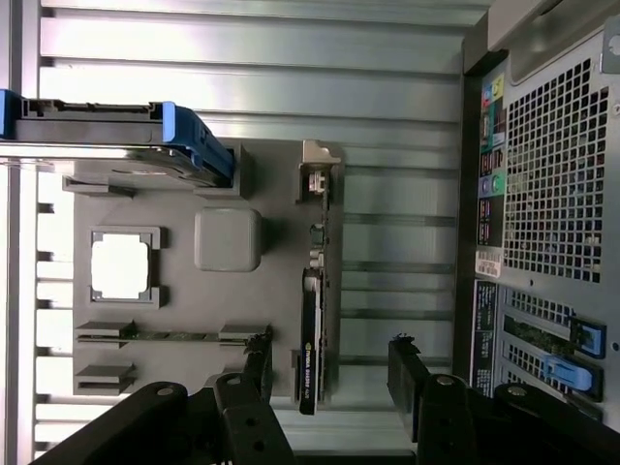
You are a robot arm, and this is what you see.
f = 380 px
1. Distance of the spot at (308, 339) relative to the surface at (331, 451)? Use a full sentence.
Measured point to point, the surface at (331, 451) and the spot at (308, 339) are 0.147 metres apart.
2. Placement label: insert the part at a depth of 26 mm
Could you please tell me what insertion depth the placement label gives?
The label gives an insertion depth of 26 mm.
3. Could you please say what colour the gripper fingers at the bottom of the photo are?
Black
4. Judge whether the spot at (308, 339) lies more than 0.19 metres away from the camera. (yes/no)
Yes.
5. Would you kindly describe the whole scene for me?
A grey plate holding several computer parts rests on a ridged metallic surface. A computer case with a perforated metal panel and a row of ports stands on the right. Two black gripper fingers reach in from the bottom of the photo.
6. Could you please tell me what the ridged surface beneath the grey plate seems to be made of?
Metal, possibly aluminium
